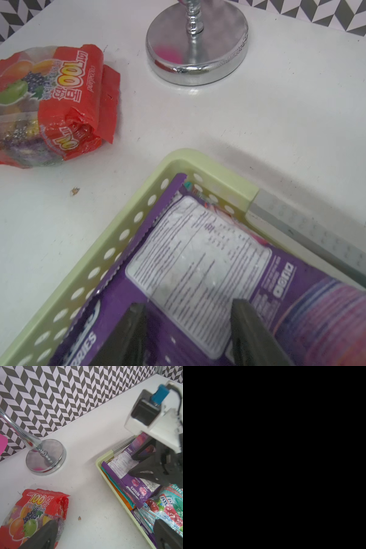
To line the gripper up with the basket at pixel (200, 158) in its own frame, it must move 42 mm up.
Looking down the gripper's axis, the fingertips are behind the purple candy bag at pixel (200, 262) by 26 mm.
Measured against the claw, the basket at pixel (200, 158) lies right.
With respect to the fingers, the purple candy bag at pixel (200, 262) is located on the right.
